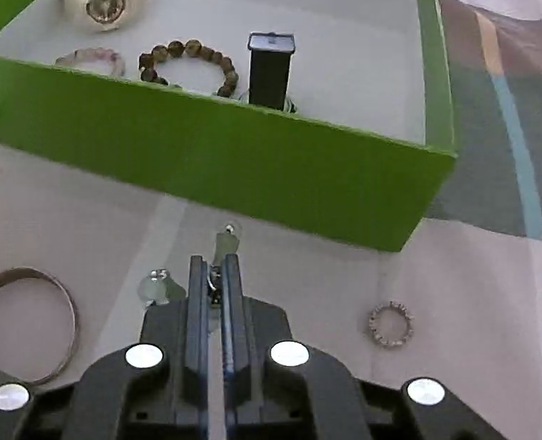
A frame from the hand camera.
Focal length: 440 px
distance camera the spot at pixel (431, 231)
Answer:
22.4 centimeters
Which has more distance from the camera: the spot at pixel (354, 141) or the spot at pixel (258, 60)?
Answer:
the spot at pixel (258, 60)
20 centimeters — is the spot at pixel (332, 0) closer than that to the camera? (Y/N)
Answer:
N
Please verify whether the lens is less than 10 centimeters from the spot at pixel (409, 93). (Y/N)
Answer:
N
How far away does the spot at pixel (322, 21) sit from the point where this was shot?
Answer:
31.3 centimeters
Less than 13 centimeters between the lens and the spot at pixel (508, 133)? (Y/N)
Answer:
N
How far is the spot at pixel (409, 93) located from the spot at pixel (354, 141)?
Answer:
14.4 centimeters
